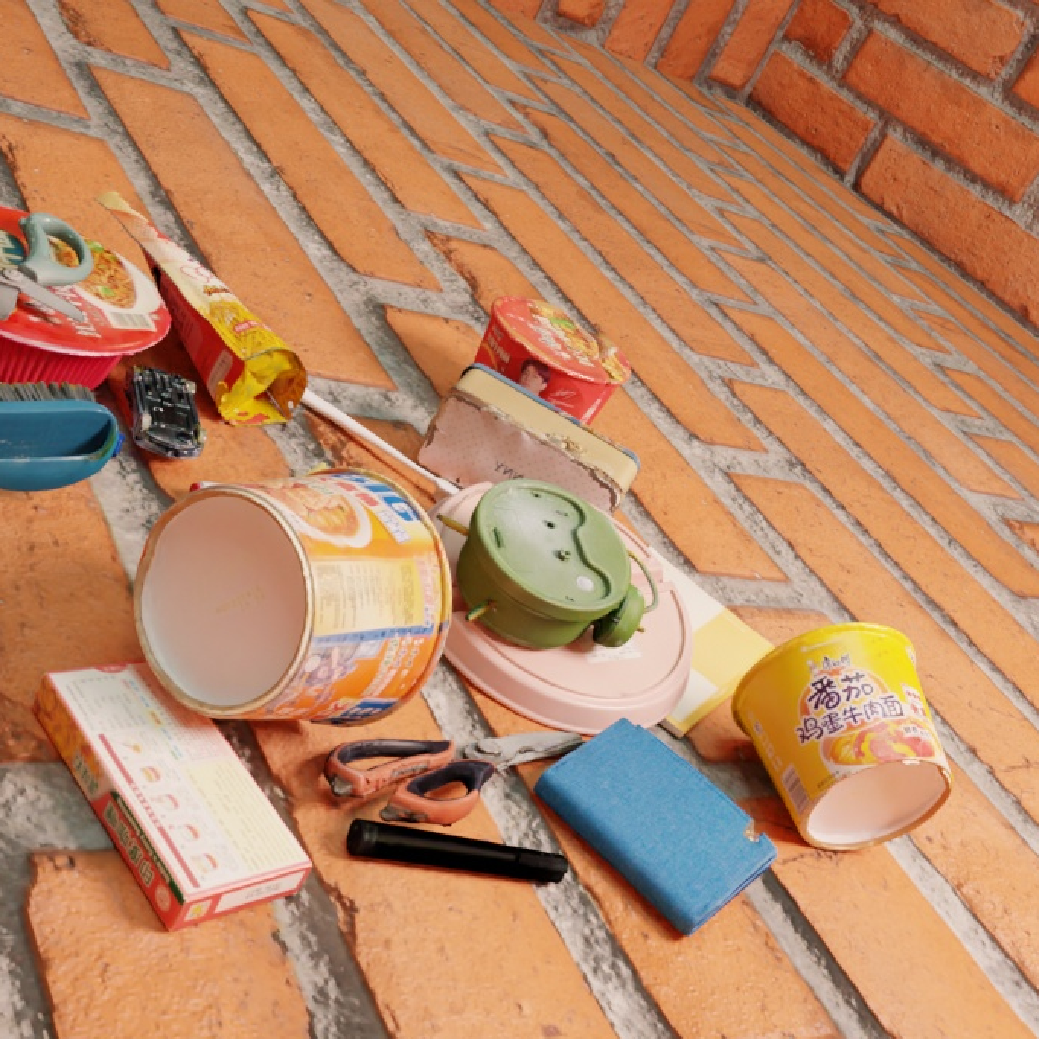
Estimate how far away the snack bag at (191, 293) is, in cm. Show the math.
Opposite edges: (112, 191), (243, 424)
Actual span ≈ 20.9 cm
Span in the image = sqrt((243 - 112)^2 + (424 - 191)^2) = 267 px
Focal length ≈ 1400 px
Distance from the camera = focal length * actual span / span in the image = 1400 * 20.9 / 267 = 109.6 cm
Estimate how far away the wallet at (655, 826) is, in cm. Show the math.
Opposite edges: (578, 746), (735, 896)
Actual span ≈ 13.5 cm
Span in the image = sqrt((735 - 578)^2 + (896 - 746)^2) = 217 px
Distance from the camera = focal length * actual span / span in the image = 1400 * 13.5 / 217 = 87.1 cm
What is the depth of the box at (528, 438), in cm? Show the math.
Opposite edges: (439, 404), (619, 501)
Actual span ≈ 16.7 cm
Span in the image = sqrt((619 - 439)^2 + (501 - 404)^2) = 204 px
Distance from the camera = focal length * actual span / span in the image = 1400 * 16.7 / 204 = 114.6 cm
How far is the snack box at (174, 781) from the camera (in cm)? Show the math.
Opposite edges: (97, 666), (245, 908)
Actual span ≈ 14.5 cm
Span in the image = sqrt((245 - 97)^2 + (908 - 666)^2) = 284 px
Distance from the camera = focal length * actual span / span in the image = 1400 * 14.5 / 284 = 71.5 cm
